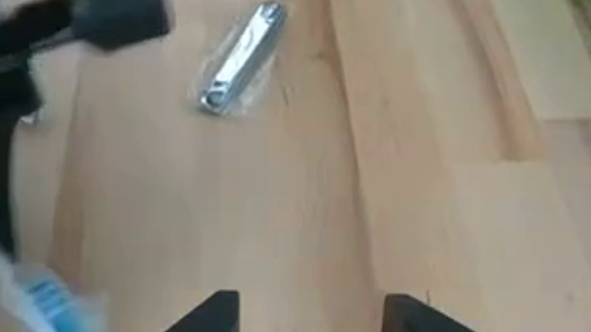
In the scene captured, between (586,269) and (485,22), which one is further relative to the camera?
(485,22)

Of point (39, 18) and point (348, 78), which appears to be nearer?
point (39, 18)

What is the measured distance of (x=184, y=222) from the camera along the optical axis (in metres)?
0.271

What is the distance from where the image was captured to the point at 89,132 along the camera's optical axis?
0.983 feet

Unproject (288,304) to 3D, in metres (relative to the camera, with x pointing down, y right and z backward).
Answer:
(0.056, -0.003, -0.250)

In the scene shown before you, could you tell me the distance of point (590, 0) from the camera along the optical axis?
0.375 m

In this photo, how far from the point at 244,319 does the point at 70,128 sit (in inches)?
5.14

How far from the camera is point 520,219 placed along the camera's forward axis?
281 mm

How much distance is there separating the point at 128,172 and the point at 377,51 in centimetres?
14.7

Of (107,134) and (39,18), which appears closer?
(39,18)

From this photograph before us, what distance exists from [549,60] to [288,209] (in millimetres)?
170

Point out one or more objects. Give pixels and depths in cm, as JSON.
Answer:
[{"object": "small shiny silver tube", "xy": [242, 55], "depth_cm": 32.2}, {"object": "brush", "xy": [8, 275], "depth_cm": 24.2}]

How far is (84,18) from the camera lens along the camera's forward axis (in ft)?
0.668

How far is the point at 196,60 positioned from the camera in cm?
33.2

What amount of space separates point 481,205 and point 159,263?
144 mm

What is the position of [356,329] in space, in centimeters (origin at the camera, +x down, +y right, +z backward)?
(6.4, 2.4, -24.5)

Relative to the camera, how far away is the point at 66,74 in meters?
0.322

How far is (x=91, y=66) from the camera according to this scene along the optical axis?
12.83 inches
